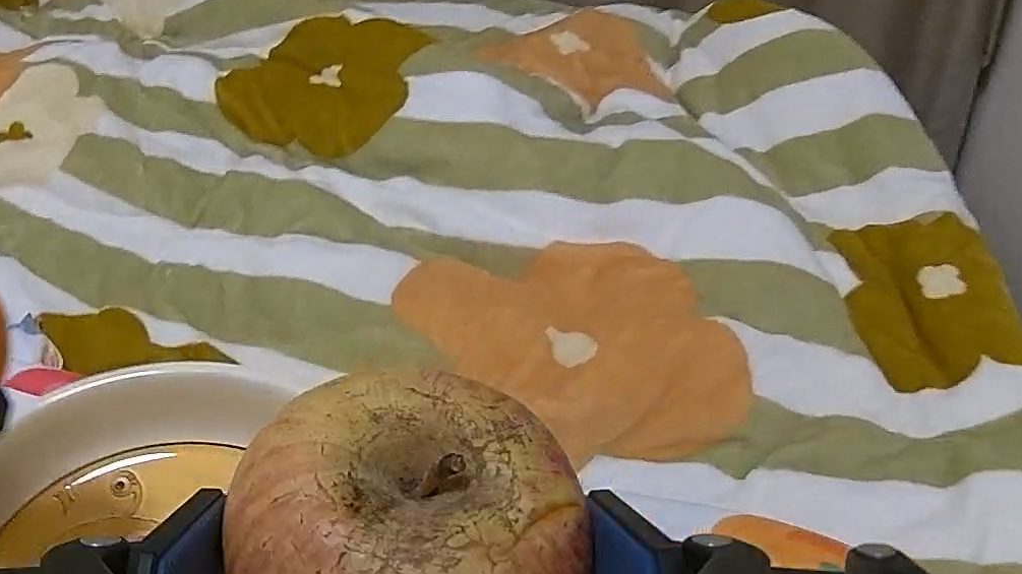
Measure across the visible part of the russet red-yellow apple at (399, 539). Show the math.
True size: about 5.9 cm
Endpoints: (224, 539), (590, 539)
Size in the image = 590 - 224 = 366 px
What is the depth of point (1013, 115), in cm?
82.3
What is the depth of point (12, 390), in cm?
33.1
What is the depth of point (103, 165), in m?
0.76
